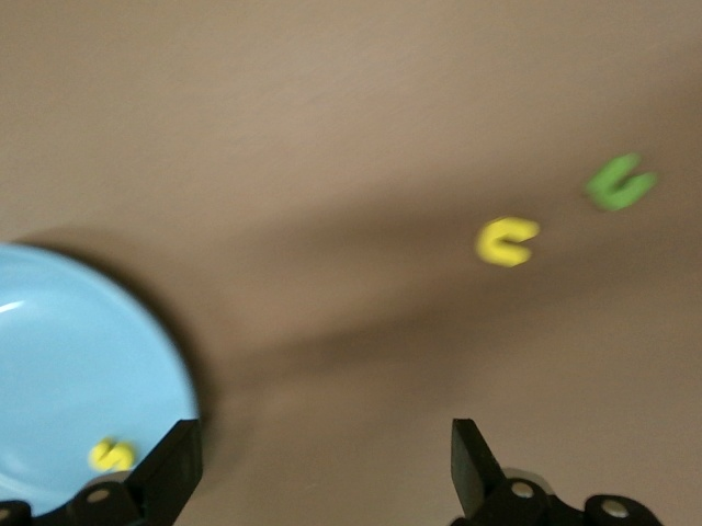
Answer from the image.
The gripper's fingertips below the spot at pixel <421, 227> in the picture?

Yes.

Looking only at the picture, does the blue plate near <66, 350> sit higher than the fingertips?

Yes.

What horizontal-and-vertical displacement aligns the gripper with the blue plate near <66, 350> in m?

The in-plane displacement between the gripper axis and the blue plate near <66, 350> amounts to 0.162 metres to the left and 0.005 metres up.

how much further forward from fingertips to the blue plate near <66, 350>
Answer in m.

The fingertips would come level with the blue plate near <66, 350> after a forward move of 0.088 metres.

